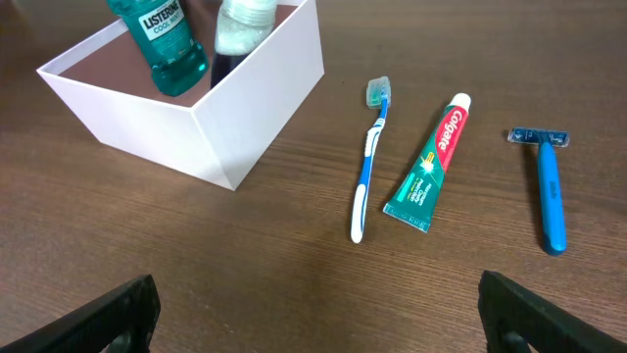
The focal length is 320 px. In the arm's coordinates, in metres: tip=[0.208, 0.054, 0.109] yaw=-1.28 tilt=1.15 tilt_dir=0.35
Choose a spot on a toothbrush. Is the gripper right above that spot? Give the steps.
Toothbrush: pixel (379, 88)
Where the gripper would land: below the picture
Error right in the picture ~ 0.056 m
Error up in the picture ~ 0.246 m
Picture right, in the arm's axes = (cos(yaw), sin(yaw)) = (cos(-1.28), sin(-1.28)) = (0.287, -0.958)
Picture up, in the arm's axes = (-sin(yaw), cos(yaw)) = (0.958, 0.287)
Move = error right * picture right + error up * picture up = 0.056 * (0.287, -0.958) + 0.246 * (0.958, 0.287) = (0.252, 0.017) m
Target = tip + move = (0.208, 0.054) + (0.252, 0.017) = (0.460, 0.071) m
Length of the move = sqrt(0.252**2 + 0.017**2) = 0.253 m
Lined up (within 0.02 m)? 0.253 >= 0.02, so no
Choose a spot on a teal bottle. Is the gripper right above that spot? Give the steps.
Teal bottle: pixel (155, 20)
Where the gripper would land: below the picture
Error right in the picture ~ -0.170 m
Error up in the picture ~ 0.304 m
Picture right, in the arm's axes = (cos(yaw), sin(yaw)) = (cos(-1.28), sin(-1.28)) = (0.287, -0.958)
Picture up, in the arm's axes = (-sin(yaw), cos(yaw)) = (0.958, 0.287)
Move = error right * picture right + error up * picture up = -0.170 * (0.287, -0.958) + 0.304 * (0.958, 0.287) = (0.242, 0.250) m
Target = tip + move = (0.208, 0.054) + (0.242, 0.250) = (0.450, 0.304) m
Length of the move = sqrt(0.242**2 + 0.250**2) = 0.348 m
Lined up (within 0.02 m)? 0.348 >= 0.02, so no
